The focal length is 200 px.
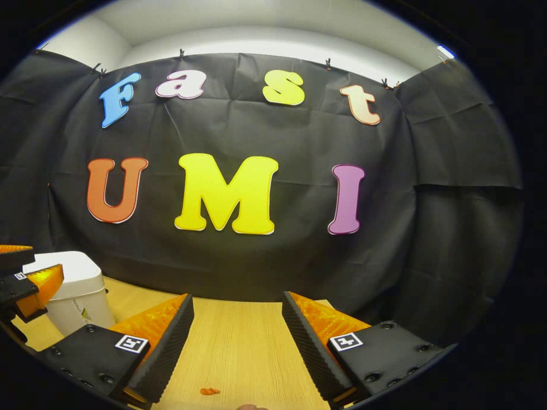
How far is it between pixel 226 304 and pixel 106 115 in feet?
3.675

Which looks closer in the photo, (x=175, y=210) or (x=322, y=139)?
(x=175, y=210)

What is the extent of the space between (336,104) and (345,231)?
0.661 m

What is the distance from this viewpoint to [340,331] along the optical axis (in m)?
0.082

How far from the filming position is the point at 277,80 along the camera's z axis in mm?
745

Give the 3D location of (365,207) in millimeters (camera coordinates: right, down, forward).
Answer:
(377, 11, 712)

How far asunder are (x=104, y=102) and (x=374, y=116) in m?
1.401

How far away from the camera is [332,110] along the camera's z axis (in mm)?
759

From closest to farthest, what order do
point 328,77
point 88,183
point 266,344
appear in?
1. point 266,344
2. point 88,183
3. point 328,77

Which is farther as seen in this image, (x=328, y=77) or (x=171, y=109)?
(x=328, y=77)

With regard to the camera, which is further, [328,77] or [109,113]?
[328,77]

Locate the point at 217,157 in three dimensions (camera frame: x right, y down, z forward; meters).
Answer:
(-0.194, -0.195, 0.640)

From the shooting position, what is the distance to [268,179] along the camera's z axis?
65.8 cm

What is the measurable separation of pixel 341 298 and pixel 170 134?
3.413 feet

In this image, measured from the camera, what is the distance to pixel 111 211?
1.753 ft

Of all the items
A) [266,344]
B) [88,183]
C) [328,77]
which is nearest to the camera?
[266,344]

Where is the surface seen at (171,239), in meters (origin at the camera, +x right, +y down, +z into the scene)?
(-0.351, 0.137, 0.583)

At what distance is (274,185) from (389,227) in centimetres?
54.7

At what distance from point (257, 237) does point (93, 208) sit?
68.3 cm

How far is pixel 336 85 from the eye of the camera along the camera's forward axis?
2.594 feet

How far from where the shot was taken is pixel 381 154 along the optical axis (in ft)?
2.445

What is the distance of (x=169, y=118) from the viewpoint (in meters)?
0.626

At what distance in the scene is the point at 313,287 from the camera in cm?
68.4
